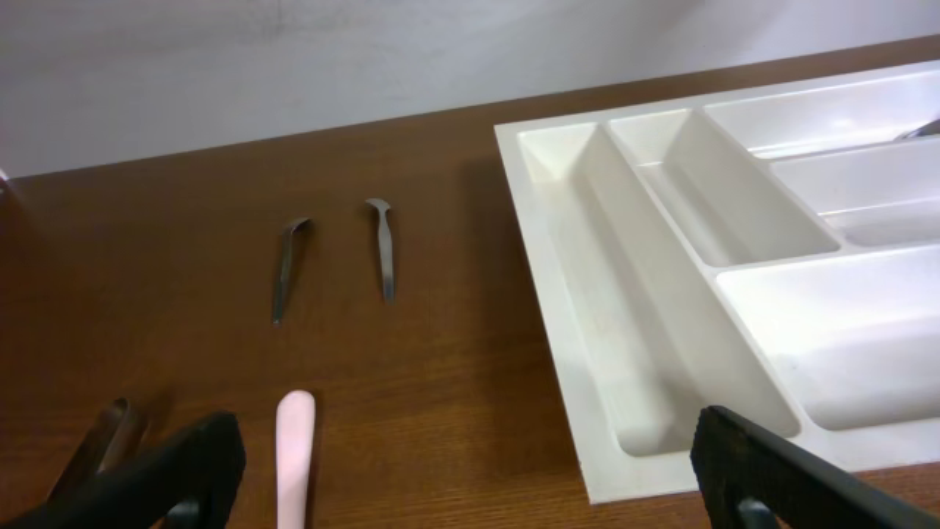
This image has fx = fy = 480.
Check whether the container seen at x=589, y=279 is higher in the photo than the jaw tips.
Yes.
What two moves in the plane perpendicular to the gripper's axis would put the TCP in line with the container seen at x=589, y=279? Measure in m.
Aligning the claw with the container seen at x=589, y=279 in the gripper's frame takes 0.083 metres to the right and 0.085 metres down.
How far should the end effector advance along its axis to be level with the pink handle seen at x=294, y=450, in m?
0.114 metres ahead.
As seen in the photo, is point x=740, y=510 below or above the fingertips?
Point x=740, y=510 appears below the fingertips in the photo.
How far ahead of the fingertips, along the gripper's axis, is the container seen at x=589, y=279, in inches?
9.0 inches.
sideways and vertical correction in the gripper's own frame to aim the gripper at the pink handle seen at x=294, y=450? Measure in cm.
It's 9.5 centimetres to the left and 12.9 centimetres down.
